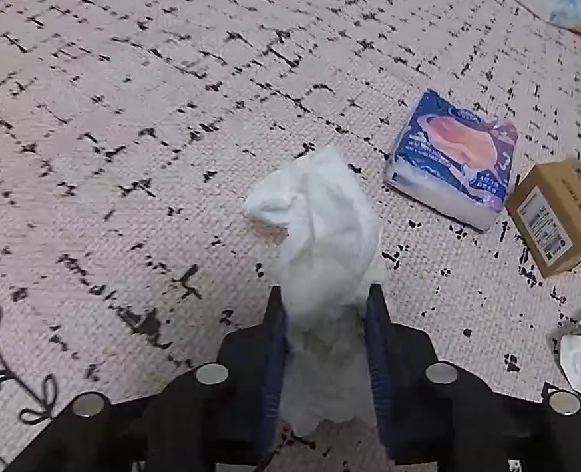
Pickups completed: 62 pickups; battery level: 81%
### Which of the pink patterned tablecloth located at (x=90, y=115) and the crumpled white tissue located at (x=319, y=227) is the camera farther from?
pink patterned tablecloth

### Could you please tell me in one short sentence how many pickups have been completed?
62 pickups have been completed.

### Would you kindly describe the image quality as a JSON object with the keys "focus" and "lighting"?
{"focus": "slightly soft", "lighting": "fairly even indoor light"}

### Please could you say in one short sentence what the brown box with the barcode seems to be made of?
The brown box seems to be made of cardboard.

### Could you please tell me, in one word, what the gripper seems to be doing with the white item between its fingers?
Grasping

